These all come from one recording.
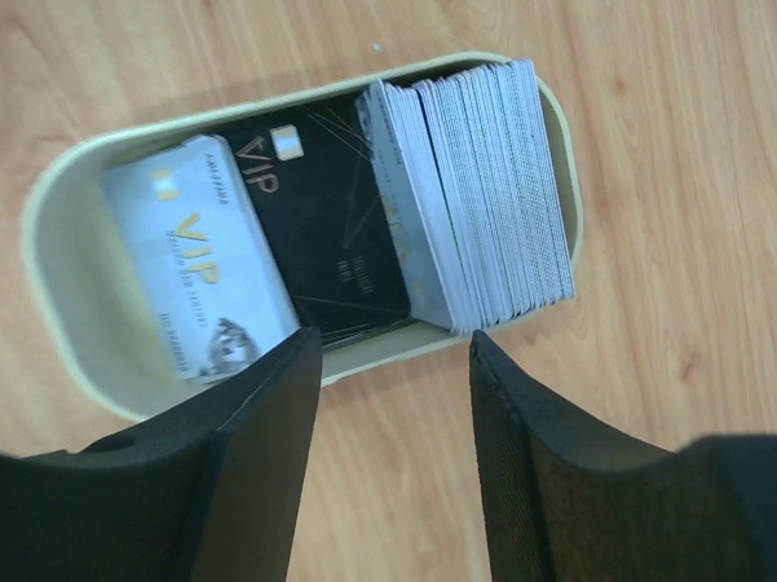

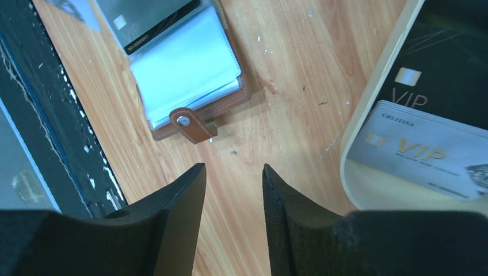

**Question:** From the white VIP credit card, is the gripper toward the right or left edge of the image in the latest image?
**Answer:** Left.

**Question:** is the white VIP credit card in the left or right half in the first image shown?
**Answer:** Left.

